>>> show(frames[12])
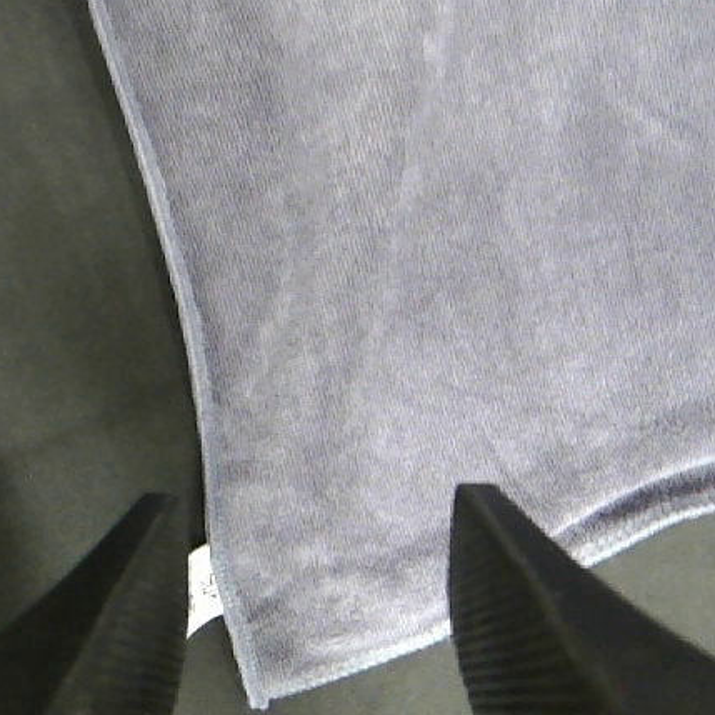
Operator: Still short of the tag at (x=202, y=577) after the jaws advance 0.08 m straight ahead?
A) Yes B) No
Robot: A)
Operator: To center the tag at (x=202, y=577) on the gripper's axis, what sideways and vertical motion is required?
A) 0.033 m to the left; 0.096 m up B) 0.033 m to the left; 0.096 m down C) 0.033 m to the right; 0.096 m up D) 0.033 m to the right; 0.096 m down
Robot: B)
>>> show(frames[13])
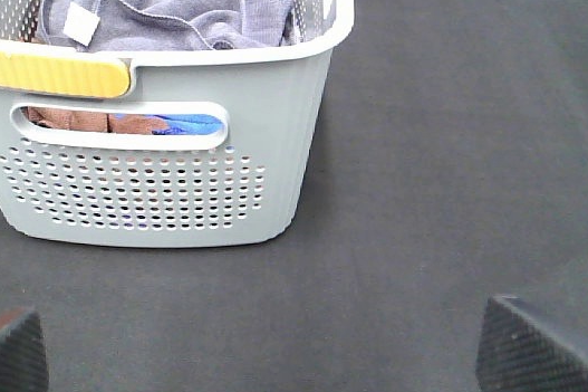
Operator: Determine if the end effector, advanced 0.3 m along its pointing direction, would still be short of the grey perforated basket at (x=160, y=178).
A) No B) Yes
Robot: A)
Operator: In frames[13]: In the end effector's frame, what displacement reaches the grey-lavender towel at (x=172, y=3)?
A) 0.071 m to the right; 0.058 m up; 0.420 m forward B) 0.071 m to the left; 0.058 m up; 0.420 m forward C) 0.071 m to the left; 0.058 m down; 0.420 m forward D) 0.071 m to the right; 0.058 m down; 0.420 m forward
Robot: B)
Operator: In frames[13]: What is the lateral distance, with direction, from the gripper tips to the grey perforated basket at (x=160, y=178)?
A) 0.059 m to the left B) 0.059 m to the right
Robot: A)
